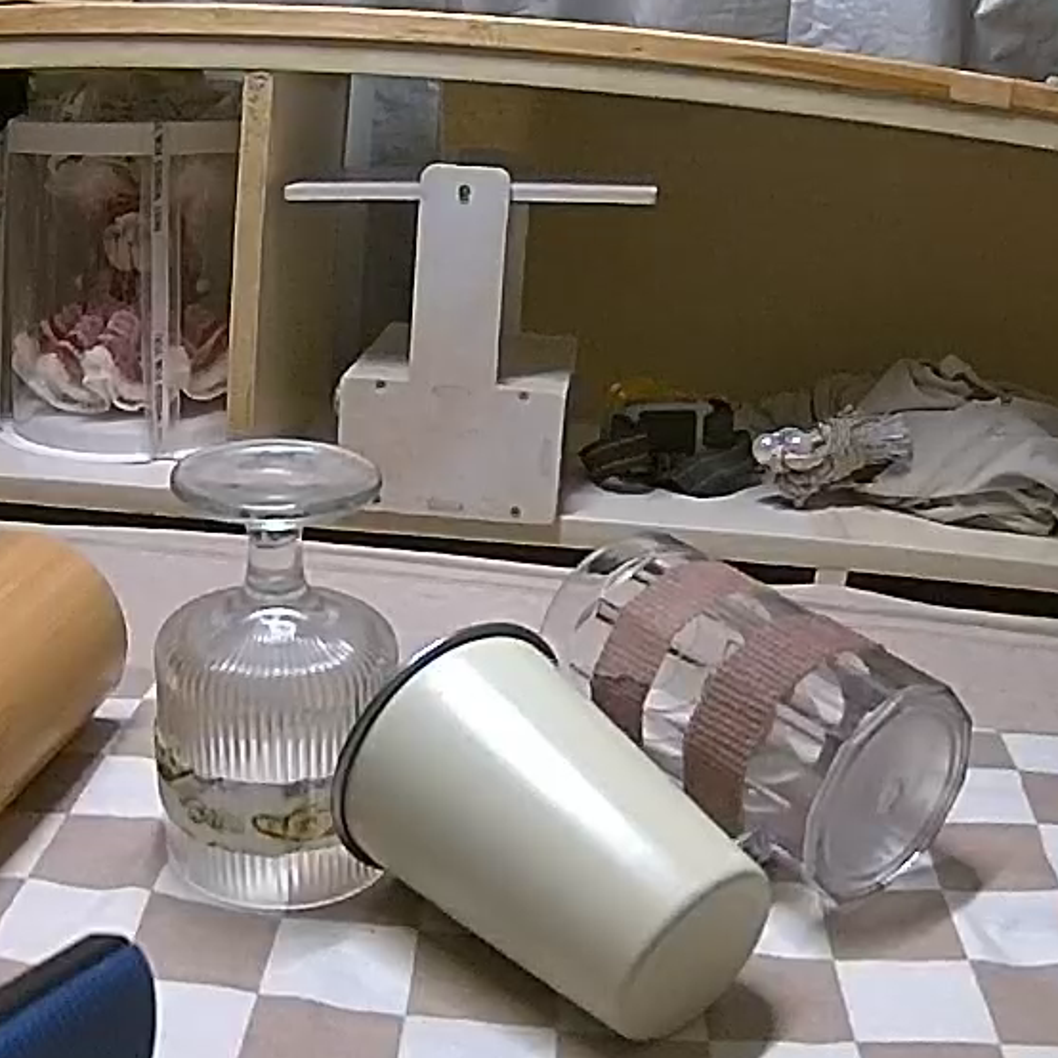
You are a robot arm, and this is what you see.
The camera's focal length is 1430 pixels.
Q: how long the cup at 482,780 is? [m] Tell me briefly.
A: close to 0.120 m
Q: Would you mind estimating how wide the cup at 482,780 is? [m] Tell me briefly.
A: The cup at 482,780: about 0.064 m.
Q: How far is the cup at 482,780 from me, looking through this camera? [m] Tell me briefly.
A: The camera is 0.362 m from the cup at 482,780.
